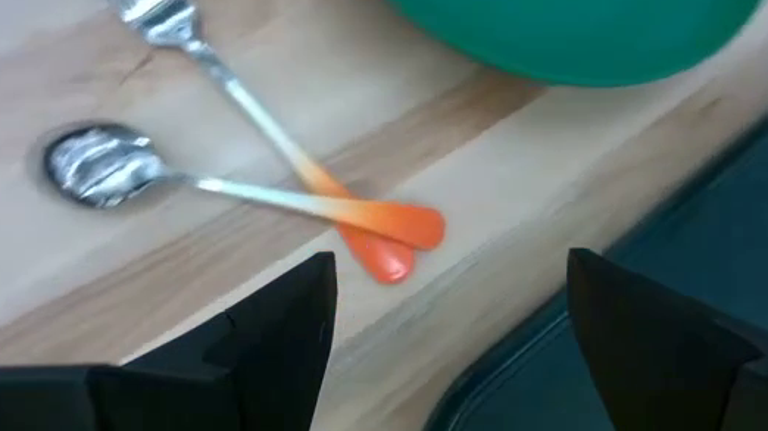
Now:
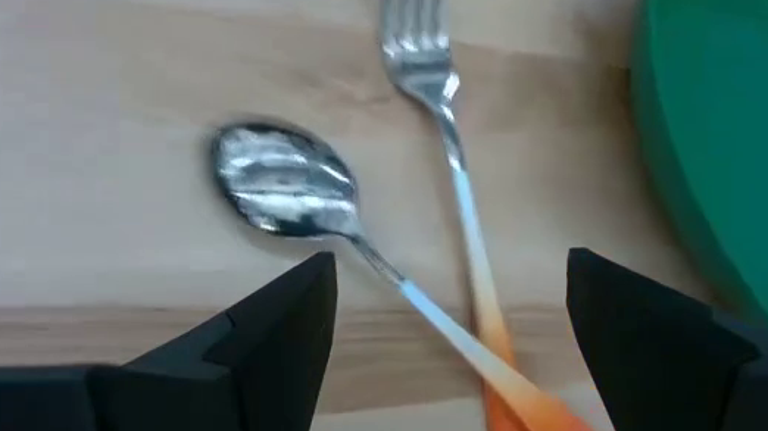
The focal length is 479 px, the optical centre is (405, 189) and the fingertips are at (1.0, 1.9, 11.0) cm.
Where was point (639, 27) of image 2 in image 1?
out of view
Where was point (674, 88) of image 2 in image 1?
out of view
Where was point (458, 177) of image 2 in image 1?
[232, 87]
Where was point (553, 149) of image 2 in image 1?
[311, 15]
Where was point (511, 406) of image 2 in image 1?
[354, 223]
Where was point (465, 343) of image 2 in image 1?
[296, 200]
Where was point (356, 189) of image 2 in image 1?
[154, 141]
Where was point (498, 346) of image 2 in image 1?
[328, 189]
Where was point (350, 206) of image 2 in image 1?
[153, 158]
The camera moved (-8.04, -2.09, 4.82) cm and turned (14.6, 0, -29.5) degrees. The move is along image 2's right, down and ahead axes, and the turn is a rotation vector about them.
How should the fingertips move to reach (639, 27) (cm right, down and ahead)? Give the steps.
Same point in image 1: out of view, so can't triangulate
Estimated depth ≈ 19.6 cm
Right of the camera = (x − centre x) × depth ÷ focal length = (639 − 405) × 19.6 ÷ 479 = 9.6 cm
Down from the camera = (y − centre y) × depth ÷ focal length = (27 − 189) × 19.6 ÷ 479 = -6.6 cm
Offset = (right, down, depth) − fingertips = (9.6, -6.6, 19.6) − (1.0, 1.9, 11.0) = (8.6, -8.5, 8.6) cm
Is that point where the fingertips would close? no
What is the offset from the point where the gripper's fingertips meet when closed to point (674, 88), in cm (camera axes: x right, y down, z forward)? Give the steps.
Same point in image 1: out of view, so can't triangulate
Estimated depth ≈ 22.6 cm
Right of the camera = (x − centre x) × depth ÷ focal length = (674 − 405) × 22.6 ÷ 479 = 12.7 cm
Down from the camera = (y − centre y) × depth ÷ focal length = (88 − 189) × 22.6 ÷ 479 = -4.8 cm
Offset = (right, down, depth) − fingertips = (12.7, -4.8, 22.6) − (1.0, 1.9, 11.0) = (11.7, -6.7, 11.6) cm
Is that point where the fingertips would close? no
